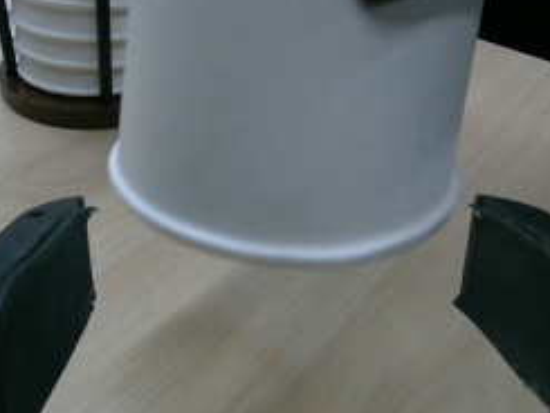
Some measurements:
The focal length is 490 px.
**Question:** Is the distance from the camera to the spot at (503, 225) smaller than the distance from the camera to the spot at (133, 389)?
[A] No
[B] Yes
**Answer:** [B] Yes

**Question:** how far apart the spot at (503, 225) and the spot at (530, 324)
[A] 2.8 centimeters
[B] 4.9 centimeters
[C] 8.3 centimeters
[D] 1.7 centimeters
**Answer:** [D] 1.7 centimeters

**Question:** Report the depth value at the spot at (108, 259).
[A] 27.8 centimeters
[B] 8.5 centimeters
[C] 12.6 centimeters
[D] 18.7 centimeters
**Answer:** [D] 18.7 centimeters

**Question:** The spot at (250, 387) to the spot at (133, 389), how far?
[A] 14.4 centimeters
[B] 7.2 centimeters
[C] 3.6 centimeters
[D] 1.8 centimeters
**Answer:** [C] 3.6 centimeters

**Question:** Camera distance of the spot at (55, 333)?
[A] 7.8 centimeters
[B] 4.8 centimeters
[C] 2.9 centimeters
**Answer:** [A] 7.8 centimeters

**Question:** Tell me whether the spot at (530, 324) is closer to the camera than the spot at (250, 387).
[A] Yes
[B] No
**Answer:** [A] Yes

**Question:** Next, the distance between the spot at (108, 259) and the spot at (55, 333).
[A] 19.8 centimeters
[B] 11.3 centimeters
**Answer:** [B] 11.3 centimeters

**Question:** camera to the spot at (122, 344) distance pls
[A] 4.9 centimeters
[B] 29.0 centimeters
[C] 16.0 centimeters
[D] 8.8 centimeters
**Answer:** [C] 16.0 centimeters

